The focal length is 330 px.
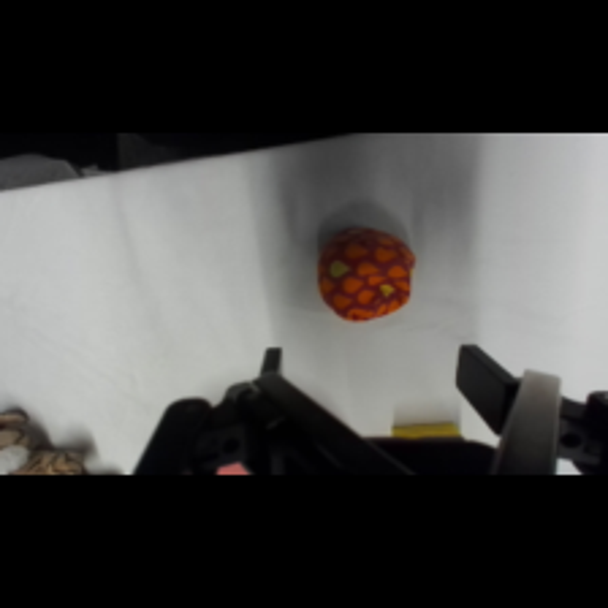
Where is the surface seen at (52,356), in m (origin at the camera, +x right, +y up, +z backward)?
(-0.224, -0.043, -0.291)

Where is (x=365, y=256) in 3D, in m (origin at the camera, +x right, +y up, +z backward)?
(0.038, 0.033, -0.208)

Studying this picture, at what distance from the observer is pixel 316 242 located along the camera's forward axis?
0.254 metres

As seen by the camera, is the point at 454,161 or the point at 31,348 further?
the point at 31,348

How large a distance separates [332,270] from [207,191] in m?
0.117

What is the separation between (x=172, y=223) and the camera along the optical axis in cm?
25.5

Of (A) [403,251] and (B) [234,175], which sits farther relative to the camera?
(B) [234,175]

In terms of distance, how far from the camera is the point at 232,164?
24.2cm

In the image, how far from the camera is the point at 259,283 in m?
0.265

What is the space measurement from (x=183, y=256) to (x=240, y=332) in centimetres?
7.6

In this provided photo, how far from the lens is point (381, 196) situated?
243mm

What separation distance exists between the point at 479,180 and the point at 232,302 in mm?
208

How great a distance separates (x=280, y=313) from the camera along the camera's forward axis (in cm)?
27.0

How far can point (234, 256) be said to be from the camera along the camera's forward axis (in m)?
0.260

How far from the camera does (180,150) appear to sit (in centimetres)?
24.8

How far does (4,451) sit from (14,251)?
0.168 metres

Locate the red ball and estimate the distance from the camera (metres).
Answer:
(365,272), 0.209 metres

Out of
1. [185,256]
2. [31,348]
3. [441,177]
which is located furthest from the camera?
[31,348]
